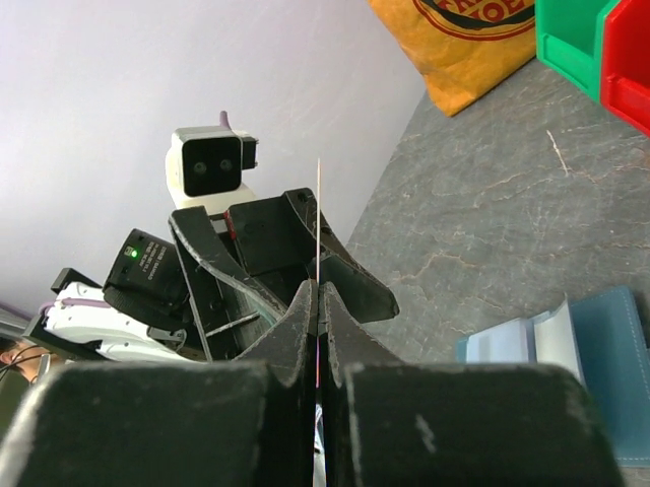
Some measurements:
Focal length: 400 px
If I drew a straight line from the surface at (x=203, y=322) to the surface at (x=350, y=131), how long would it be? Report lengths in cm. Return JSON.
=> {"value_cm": 60.2}
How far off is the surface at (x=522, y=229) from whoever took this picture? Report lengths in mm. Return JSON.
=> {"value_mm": 364}
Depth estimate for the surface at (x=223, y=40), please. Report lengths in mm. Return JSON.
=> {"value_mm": 668}
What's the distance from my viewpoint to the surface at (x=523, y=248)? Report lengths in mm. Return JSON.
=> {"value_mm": 354}
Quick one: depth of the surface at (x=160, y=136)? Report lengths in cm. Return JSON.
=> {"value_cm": 68.5}
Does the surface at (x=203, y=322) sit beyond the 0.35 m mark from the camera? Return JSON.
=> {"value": false}
